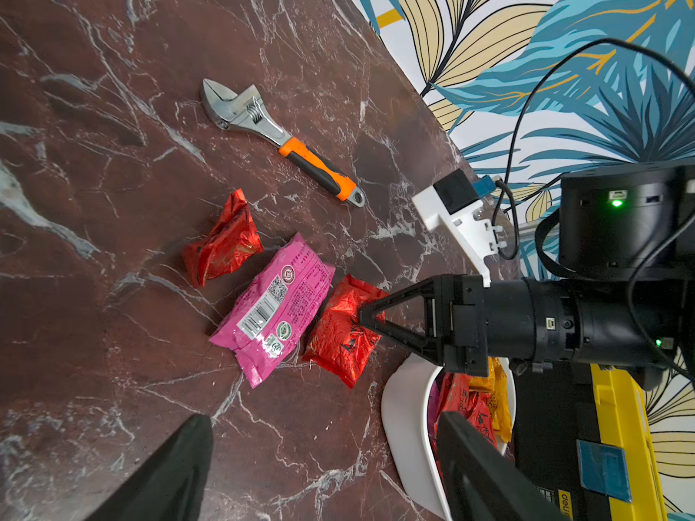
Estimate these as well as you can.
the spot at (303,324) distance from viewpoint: 245 millimetres
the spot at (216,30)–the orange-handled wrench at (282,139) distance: 108 millimetres
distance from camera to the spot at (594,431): 519 millimetres
